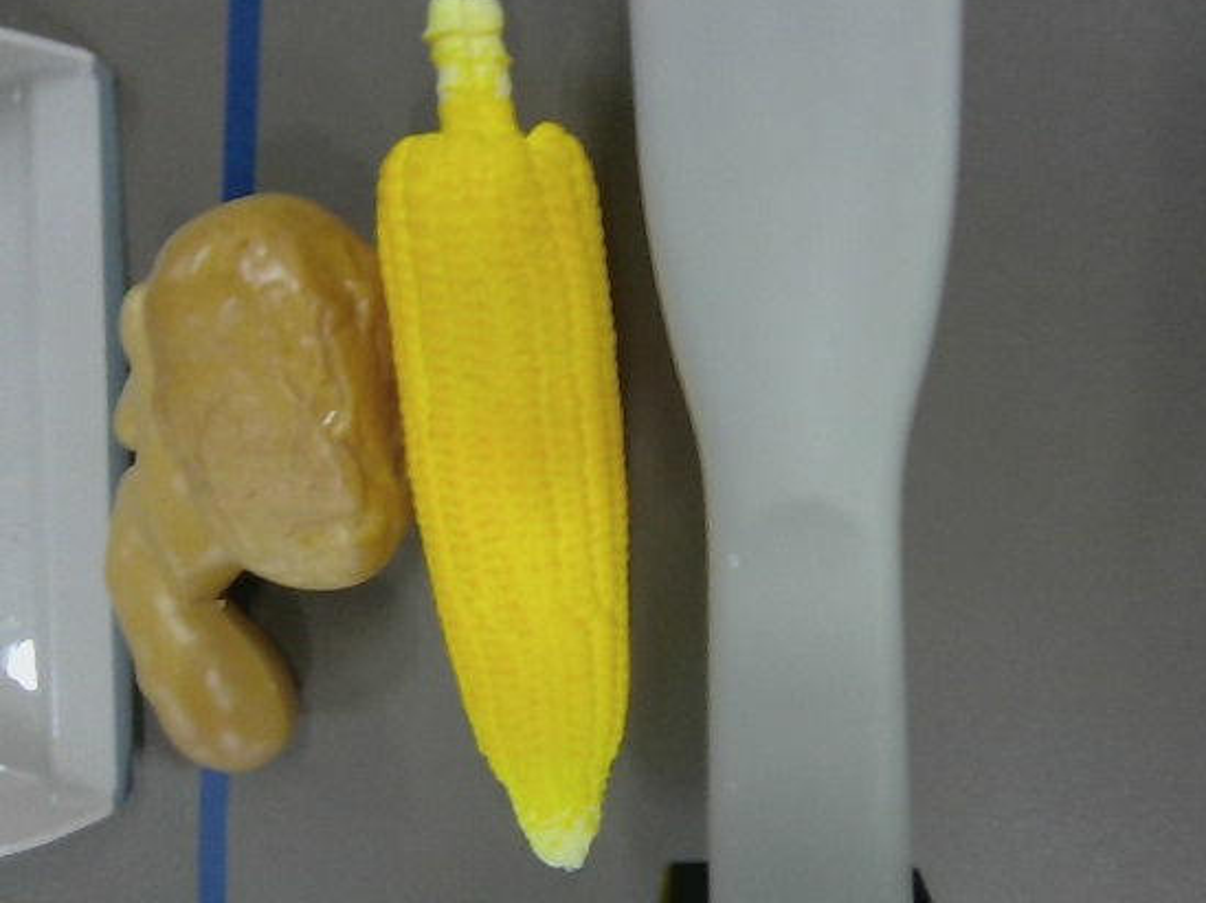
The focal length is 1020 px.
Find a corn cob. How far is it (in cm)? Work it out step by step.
Location: (486, 212)
Edges: (408, 444), (619, 417)
Span in the image = sqrt((619 - 408)**2 + (444 - 417)**2) = 213 px
Actual span ~ 4.7 cm
Distance from the camera = focal length * actual span / span in the image = 1020 * 4.7 / 213 = 22.5 cm
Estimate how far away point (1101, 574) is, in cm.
24.0
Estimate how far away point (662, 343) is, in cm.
25.8
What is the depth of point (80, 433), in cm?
30.3
